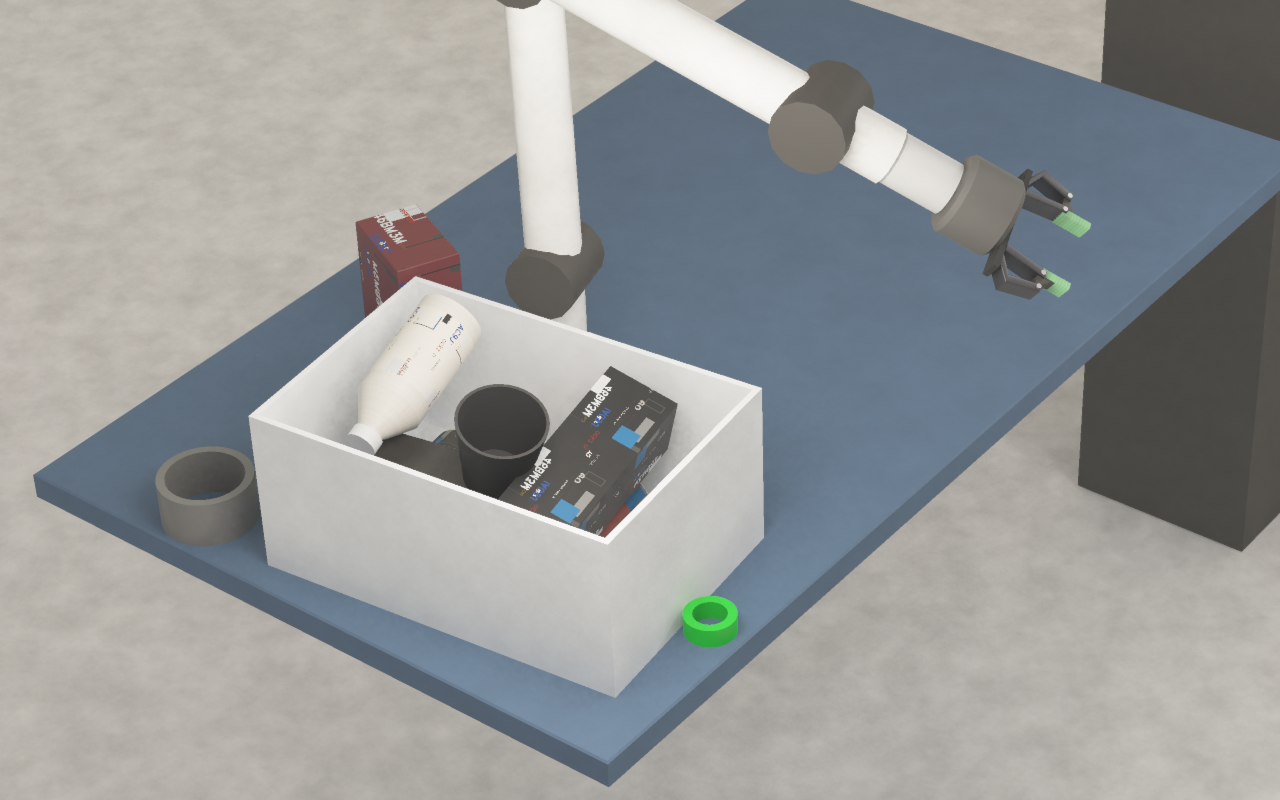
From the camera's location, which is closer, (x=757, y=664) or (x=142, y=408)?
(x=142, y=408)

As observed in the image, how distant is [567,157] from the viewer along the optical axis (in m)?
2.929

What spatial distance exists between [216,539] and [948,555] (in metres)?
1.483

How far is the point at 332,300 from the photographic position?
3.283 m

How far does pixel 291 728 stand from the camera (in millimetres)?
3953

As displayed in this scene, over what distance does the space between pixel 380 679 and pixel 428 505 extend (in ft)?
4.276

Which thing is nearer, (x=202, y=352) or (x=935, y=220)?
(x=935, y=220)

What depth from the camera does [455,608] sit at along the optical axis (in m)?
2.810

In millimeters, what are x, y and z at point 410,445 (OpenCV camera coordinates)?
(-209, 41, 2870)

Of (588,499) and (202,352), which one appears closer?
(588,499)

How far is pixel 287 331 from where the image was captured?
3.239 m

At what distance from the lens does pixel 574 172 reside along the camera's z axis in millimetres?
2948

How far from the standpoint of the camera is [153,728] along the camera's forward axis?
396.2 cm

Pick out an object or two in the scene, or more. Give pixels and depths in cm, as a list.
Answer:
- box [597,454]: 280.1 cm

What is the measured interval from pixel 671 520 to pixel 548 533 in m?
0.122

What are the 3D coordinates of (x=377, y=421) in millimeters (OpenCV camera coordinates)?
(-236, 19, 2842)

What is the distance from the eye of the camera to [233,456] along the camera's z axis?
9.792ft

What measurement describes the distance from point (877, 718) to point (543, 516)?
1.329 meters
